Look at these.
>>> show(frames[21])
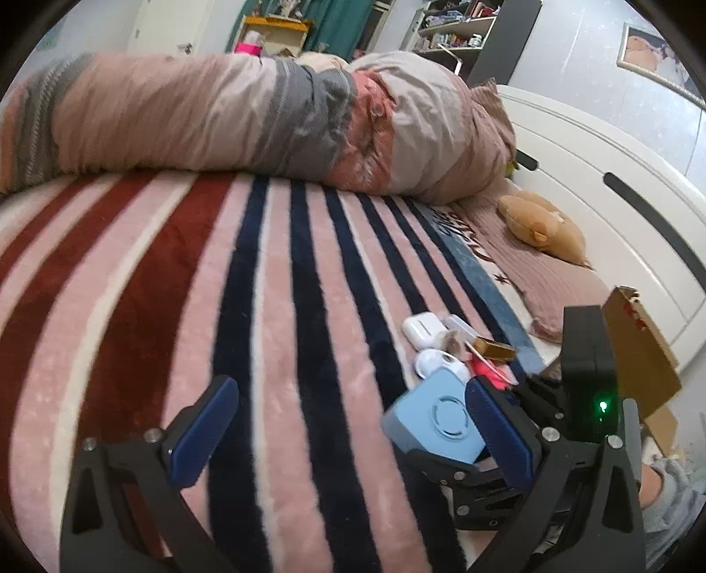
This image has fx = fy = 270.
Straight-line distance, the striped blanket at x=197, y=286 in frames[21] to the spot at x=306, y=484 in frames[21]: 8 inches.
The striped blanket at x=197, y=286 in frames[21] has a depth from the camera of 9 inches.
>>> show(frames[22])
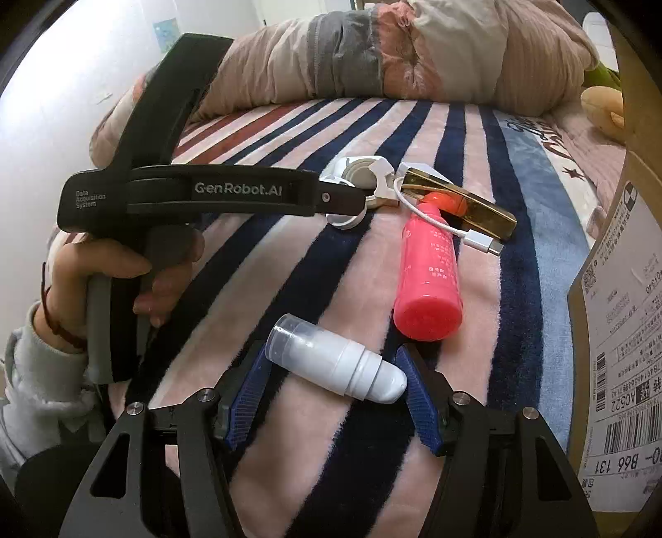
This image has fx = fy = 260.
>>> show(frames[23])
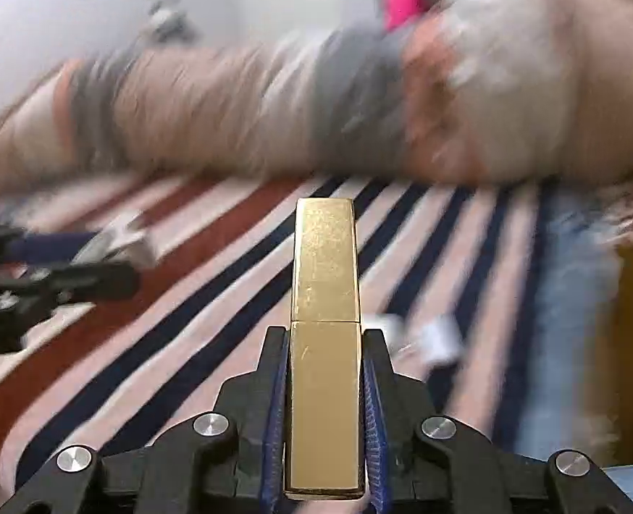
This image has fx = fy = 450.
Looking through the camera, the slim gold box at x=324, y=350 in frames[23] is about 4 inches away.
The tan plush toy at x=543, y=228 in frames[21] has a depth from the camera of 18 inches.
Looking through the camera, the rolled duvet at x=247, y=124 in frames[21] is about 14 inches away.
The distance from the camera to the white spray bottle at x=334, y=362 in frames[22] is 4 inches.
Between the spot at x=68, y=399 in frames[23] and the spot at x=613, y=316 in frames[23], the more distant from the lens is the spot at x=68, y=399 in frames[23].
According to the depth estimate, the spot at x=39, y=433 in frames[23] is 13 inches from the camera.
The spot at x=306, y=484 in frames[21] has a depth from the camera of 6 inches.
